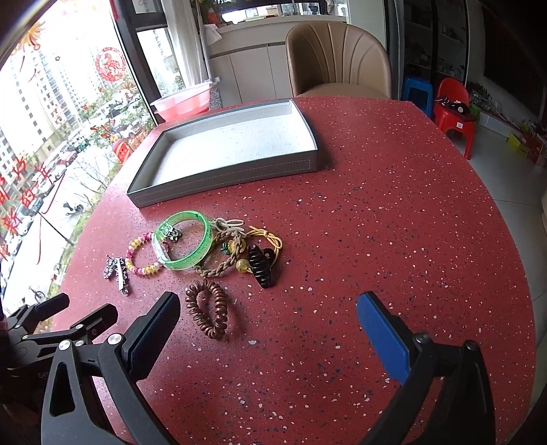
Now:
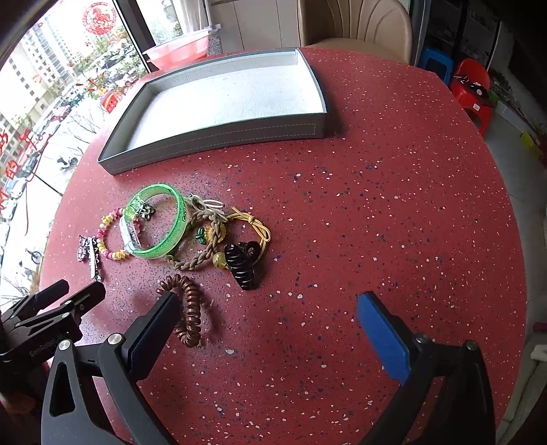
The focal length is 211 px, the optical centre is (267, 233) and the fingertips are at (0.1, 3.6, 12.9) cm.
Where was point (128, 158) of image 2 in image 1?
[155, 192]
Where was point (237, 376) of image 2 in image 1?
[260, 365]
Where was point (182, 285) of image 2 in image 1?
[209, 288]
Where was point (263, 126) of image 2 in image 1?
[269, 165]
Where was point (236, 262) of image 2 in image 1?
[256, 262]
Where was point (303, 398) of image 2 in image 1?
[323, 381]
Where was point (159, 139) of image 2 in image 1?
[182, 177]
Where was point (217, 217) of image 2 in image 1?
[239, 233]
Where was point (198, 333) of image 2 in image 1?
[223, 330]
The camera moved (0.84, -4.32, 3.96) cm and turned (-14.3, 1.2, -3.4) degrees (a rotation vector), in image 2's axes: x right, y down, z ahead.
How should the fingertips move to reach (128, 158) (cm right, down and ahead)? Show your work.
In image 1: (155, 192)
Lens distortion: too large to triangulate
Depth by eye ≈ 20.6 cm
Right of the camera ≈ -17.2 cm
Down from the camera ≈ -9.3 cm
Offset = (right, down, depth) - fingertips = (-17.2, -9.3, 20.6) - (0.1, 3.6, 12.9) = (-17.3, -12.9, 7.7) cm
Between the fingers? no
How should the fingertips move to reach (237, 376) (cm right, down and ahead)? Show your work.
In image 1: (260, 365)
Lens distortion: too large to triangulate
Depth by eye ≈ 13.8 cm
Right of the camera ≈ -2.4 cm
Down from the camera ≈ 11.3 cm
Offset = (right, down, depth) - fingertips = (-2.4, 11.3, 13.8) - (0.1, 3.6, 12.9) = (-2.5, 7.7, 0.9) cm
Between the fingers? no
